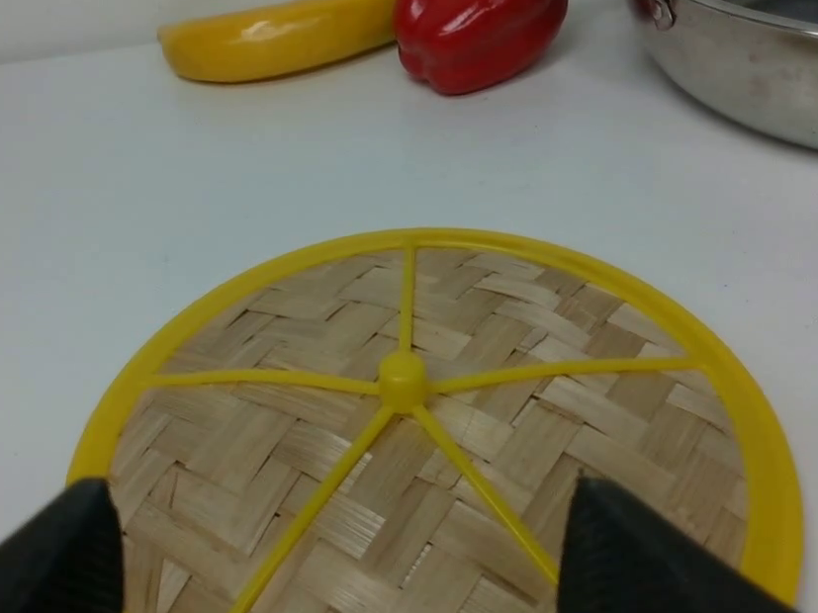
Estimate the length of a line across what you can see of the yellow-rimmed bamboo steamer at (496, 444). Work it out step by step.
Physical size ≈ 21.8 cm
Edge pixels: (77, 449), (785, 442)
Size in pixels = sqrt((785 - 77)^2 + (449 - 442)^2) = 708 px
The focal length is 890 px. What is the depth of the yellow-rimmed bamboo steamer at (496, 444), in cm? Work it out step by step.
Depth = focal length * physical size / size in pixels = 890 * 21.8 / 708 = 27.4 cm
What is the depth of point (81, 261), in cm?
37.2
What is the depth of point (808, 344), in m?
0.298
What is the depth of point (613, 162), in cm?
38.5
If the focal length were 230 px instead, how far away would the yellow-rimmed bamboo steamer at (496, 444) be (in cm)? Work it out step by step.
Depth = focal length * physical size / size in pixels = 230 * 21.8 / 708 = 7.1 cm
